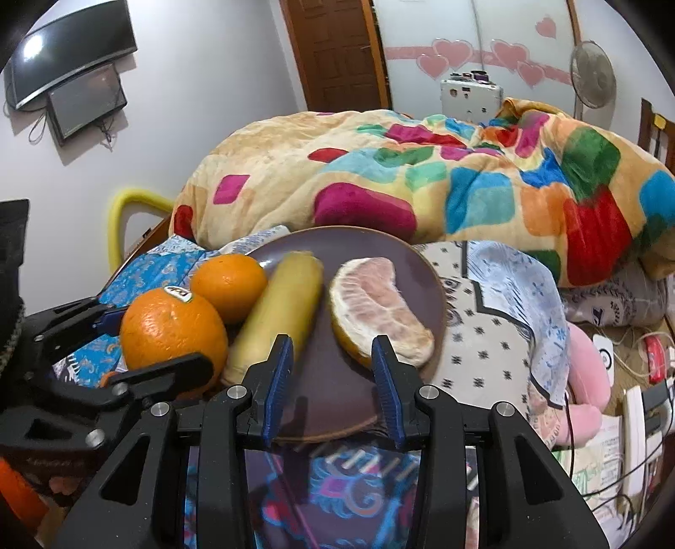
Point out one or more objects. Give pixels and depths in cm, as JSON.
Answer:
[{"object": "patchwork quilt", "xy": [422, 178], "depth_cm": 40.0}, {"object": "plate", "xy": [337, 405], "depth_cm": 13.6}]

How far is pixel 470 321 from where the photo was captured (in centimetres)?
16.3

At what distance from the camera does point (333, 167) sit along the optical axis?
0.407 m

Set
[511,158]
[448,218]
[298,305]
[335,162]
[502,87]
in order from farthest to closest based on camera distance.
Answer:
1. [502,87]
2. [511,158]
3. [335,162]
4. [448,218]
5. [298,305]

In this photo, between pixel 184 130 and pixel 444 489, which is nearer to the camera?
pixel 444 489

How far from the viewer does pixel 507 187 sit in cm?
33.8

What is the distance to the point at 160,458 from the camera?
45 mm

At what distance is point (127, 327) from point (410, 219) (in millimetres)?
343

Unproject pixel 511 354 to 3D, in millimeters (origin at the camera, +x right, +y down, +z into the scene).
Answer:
(122, 50, 138)

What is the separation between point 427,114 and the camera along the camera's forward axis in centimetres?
148.7

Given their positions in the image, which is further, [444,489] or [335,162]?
[335,162]

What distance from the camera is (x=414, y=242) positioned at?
0.356 meters

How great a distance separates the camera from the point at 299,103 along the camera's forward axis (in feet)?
7.493

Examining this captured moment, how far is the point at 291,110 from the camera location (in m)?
2.236

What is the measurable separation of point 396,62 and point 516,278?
1.854 metres

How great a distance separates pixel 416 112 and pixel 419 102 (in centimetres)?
8.4

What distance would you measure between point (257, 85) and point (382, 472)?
245.9 centimetres

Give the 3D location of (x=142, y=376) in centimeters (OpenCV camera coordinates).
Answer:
(-8.0, 4.1, 8.6)
